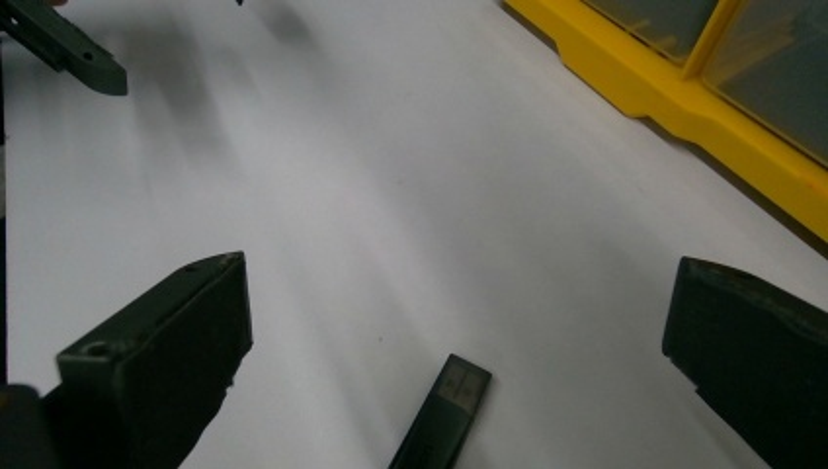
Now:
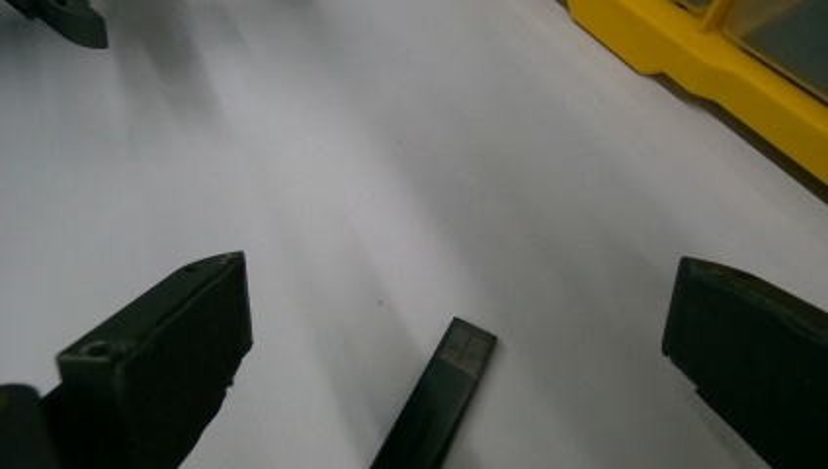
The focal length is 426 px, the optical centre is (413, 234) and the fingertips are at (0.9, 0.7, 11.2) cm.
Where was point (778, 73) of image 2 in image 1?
[754, 120]
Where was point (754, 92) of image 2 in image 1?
[733, 138]
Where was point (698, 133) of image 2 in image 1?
[683, 174]
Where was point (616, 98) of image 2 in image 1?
[604, 140]
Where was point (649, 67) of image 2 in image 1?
[635, 110]
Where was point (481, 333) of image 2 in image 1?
[476, 369]
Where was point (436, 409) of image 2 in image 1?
[433, 444]
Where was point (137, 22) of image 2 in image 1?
[154, 66]
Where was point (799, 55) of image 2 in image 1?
[772, 105]
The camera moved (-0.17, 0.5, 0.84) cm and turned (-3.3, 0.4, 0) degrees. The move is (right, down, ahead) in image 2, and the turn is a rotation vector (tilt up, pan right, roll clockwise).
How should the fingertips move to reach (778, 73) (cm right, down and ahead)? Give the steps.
Match in image 1: (754, 120)
Lens distortion: small
With the camera's turn undone = (754, 120) rotated by (3.3, -0.4, 0) degrees = (755, 94)
Parallax in x = 755 − 778 = -23 px
Pixels from centre = 755 − 413 = 342 px
Depth = (focal length × move right − pixels from centre × move ahead) ÷ parallax = (426 × (-0.17) − 342 × 0.84) ÷ (-23) = (-72.42 − 287.28) ÷ (-23) = -359.7 ÷ (-23) = 15.6 cm
Right of the camera ≈ 13.5 cm
Down from the camera ≈ -6.0 cm
Offset = (right, down, depth) − fingertips = (13.5, -6.0, 15.6) − (0.9, 0.7, 11.2) = (12.6, -6.7, 4.4) cm
If I closed now, would that point be between the fingertips? no
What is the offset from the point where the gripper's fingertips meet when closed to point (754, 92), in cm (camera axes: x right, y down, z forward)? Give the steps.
Match in image 1: (733, 138)
Lens distortion: small
With the camera's turn undone = (733, 138) rotated by (3.3, -0.4, 0) degrees = (733, 112)
Parallax in x = 733 − 754 = -21 px
Pixels from centre = 733 − 413 = 320 px
Depth = (focal length × move right − pixels from centre × move ahead) ÷ parallax = (426 × (-0.17) − 320 × 0.84) ÷ (-21) = (-72.42 − 268.8) ÷ (-21) = -341.22 ÷ (-21) = 16.2 cm
Right of the camera = (x − centre x) × depth ÷ focal length = (754 − 413) × 16.2 ÷ 426 = 13.0 cm
Down from the camera = (y − centre y) × depth ÷ focal length = (92 − 234) × 16.2 ÷ 426 = -5.4 cm
Offset = (right, down, depth) − fingertips = (13.0, -5.4, 16.2) − (0.9, 0.7, 11.2) = (12.1, -6.1, 5.0) cm
If I closed now, would that point be between the fingertips? no
